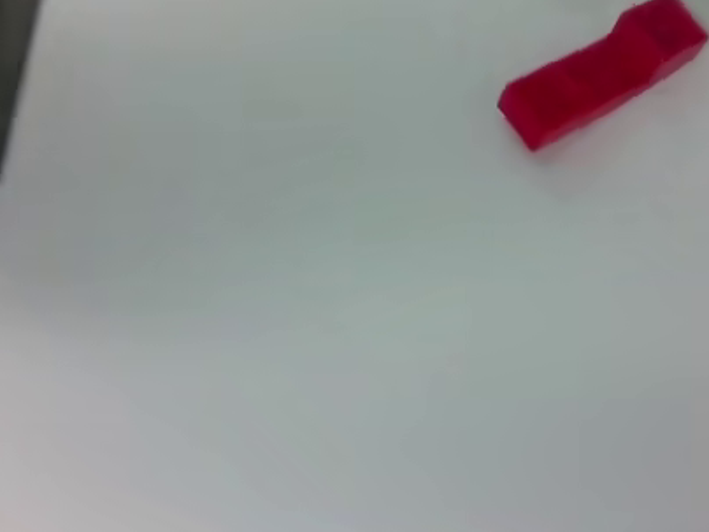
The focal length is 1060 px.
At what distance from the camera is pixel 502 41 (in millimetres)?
263

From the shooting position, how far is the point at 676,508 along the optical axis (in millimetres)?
231

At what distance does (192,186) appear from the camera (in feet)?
0.85

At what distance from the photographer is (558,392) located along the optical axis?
239 mm

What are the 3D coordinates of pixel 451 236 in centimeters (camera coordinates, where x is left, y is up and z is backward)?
(-2.3, 0.7, -25.1)

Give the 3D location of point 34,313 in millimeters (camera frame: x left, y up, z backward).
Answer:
(76, -11, -253)

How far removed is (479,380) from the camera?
0.24 meters

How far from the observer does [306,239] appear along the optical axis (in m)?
0.25

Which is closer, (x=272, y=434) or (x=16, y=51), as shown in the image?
(x=272, y=434)

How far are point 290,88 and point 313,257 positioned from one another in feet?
0.14

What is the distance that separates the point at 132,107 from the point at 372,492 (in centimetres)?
11.2

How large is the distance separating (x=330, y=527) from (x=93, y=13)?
142mm

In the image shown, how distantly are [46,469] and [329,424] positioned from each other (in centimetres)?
6.5

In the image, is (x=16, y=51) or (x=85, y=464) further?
(x=16, y=51)

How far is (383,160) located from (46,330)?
0.09 meters

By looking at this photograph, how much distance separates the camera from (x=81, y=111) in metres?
0.27

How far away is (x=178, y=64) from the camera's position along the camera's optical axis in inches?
10.56

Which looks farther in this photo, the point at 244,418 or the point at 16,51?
the point at 16,51

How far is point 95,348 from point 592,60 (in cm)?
13.4

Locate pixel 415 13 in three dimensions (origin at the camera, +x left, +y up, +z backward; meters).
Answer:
(-0.015, 0.064, -0.267)

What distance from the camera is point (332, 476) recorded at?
0.24 metres
